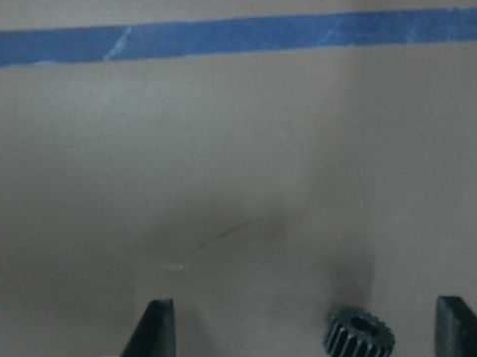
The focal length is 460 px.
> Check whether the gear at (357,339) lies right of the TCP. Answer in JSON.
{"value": true}
